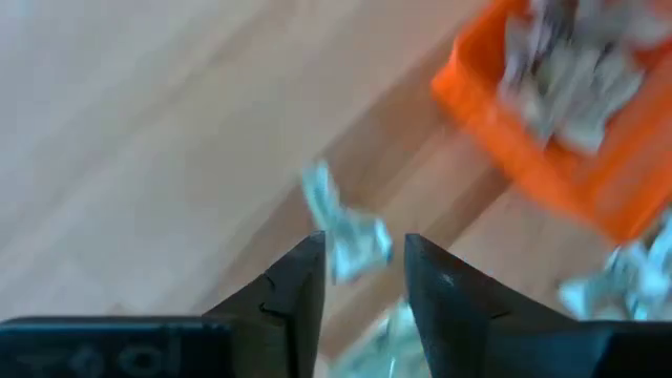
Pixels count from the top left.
In which lateral direction, left or right, does the orange tray near 607,188 sit relative to the gripper?
Answer: right
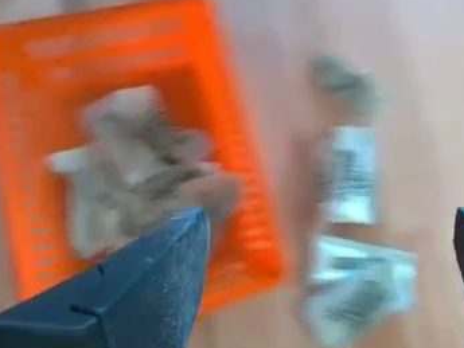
In which lateral direction, left or right, does the orange tray near 57,59 sit relative to the gripper?
Answer: left
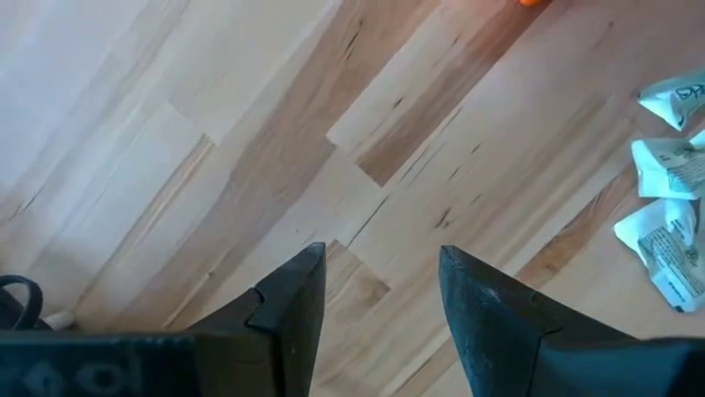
In which lateral direction, left or right, does the stray packet near 674,98 sit relative to the gripper?
Answer: right
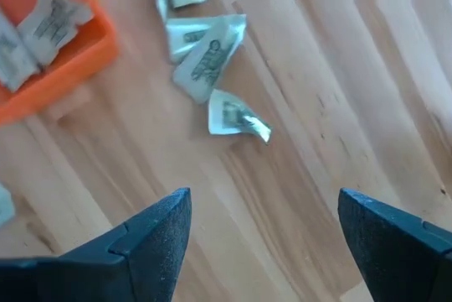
In which lateral direction, left or right, does the orange tray near 31,101 sit relative to the gripper?
Answer: left
